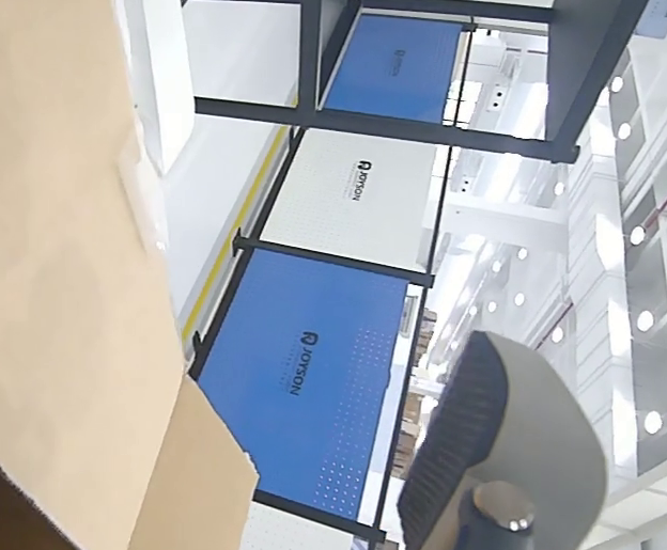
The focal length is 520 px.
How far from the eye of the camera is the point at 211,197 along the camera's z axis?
246.1 centimetres

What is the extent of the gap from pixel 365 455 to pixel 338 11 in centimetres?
199.3

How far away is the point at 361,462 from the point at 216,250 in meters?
1.279

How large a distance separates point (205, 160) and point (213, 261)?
1.955 feet

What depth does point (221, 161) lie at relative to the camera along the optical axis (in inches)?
98.29

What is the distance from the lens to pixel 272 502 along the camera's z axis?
2.238 m

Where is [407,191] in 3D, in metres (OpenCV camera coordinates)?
(0.404, -0.455, 3.335)

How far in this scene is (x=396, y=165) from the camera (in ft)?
11.316

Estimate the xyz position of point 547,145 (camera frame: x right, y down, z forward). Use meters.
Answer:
(0.274, -0.163, 0.769)

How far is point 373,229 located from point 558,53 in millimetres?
2337

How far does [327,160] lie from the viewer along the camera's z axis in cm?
343.1

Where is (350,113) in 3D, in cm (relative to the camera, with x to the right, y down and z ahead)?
(1.5, -22.4, 79.1)

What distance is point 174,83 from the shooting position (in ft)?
1.786

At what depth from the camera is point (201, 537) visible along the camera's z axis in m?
0.277

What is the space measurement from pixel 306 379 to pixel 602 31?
7.092ft

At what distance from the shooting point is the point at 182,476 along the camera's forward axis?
0.265 meters

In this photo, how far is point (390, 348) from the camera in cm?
273.9
